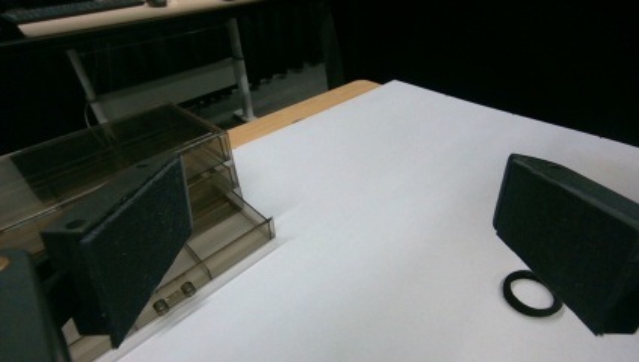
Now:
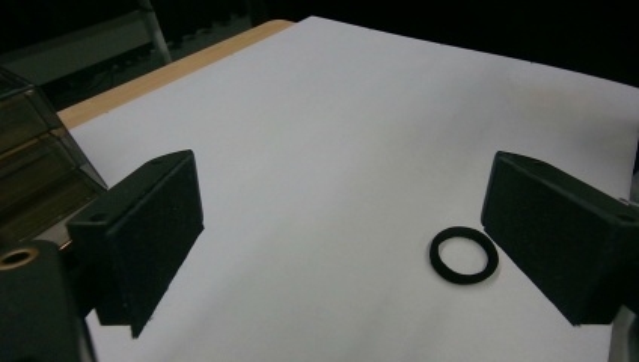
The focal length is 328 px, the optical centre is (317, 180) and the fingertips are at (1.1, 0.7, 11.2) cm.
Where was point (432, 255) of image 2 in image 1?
[506, 290]
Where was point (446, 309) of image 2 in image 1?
[518, 334]
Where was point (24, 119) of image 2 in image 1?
[212, 154]
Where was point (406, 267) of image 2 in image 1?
[483, 296]
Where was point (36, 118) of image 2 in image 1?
[220, 153]
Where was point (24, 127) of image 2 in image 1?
[211, 159]
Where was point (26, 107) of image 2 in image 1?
[216, 146]
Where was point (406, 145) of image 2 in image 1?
[480, 200]
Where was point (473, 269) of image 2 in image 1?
[541, 305]
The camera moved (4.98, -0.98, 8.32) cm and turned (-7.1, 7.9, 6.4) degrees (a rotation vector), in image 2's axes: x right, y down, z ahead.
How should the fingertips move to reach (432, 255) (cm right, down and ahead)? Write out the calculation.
Same point in image 1: (506, 290)
Lens distortion: small
Without the rotation = (506, 290) rotated by (7.1, -7.9, -6.4) degrees = (453, 224)
Parallax in y = 224 − 255 = -31 px
Pixels from centre = 224 − 180 = 44 px
Depth = (focal length × move down − pixels from centre × move ahead) ÷ parallax = (328 × (-0.98) − 44 × 8.32) ÷ (-31) = (-321.44 − 366.08) ÷ (-31) = -687.52 ÷ (-31) = 22.2 cm
Right of the camera = (x − centre x) × depth ÷ focal length = (432 − 317) × 22.2 ÷ 328 = 7.8 cm
Down from the camera = (y − centre y) × depth ÷ focal length = (255 − 180) × 22.2 ÷ 328 = 5.1 cm
Offset = (right, down, depth) − fingertips = (7.8, 5.1, 22.2) − (1.1, 0.7, 11.2) = (6.7, 4.4, 11.0) cm
Is that point where the fingertips would close? no
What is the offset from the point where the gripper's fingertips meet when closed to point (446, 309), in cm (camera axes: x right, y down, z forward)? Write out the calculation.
Same point in image 1: (518, 334)
Lens distortion: small
Without the rotation = (518, 334) rotated by (7.1, -7.9, -6.4) degrees = (465, 260)
Parallax in y = 260 − 309 = -49 px
Pixels from centre = 260 − 180 = 80 px
Depth = (focal length × move down − pixels from centre × move ahead) ÷ parallax = (328 × (-0.98) − 80 × 8.32) ÷ (-49) = (-321.44 − 665.6) ÷ (-49) = -987.04 ÷ (-49) = 20.1 cm
Right of the camera = (x − centre x) × depth ÷ focal length = (446 − 317) × 20.1 ÷ 328 = 7.9 cm
Down from the camera = (y − centre y) × depth ÷ focal length = (309 − 180) × 20.1 ÷ 328 = 7.9 cm
Offset = (right, down, depth) − fingertips = (7.9, 7.9, 20.1) − (1.1, 0.7, 11.2) = (6.8, 7.2, 8.9) cm
Is that point where the fingertips would close? no
